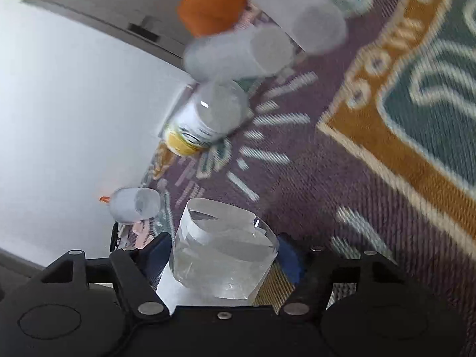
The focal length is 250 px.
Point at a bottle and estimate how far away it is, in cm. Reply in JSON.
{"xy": [216, 109], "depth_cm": 25.7}
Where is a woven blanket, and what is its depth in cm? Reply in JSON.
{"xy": [358, 149], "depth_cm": 13.8}
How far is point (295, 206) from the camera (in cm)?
17.1
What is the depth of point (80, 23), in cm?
123.8
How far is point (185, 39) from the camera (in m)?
1.489
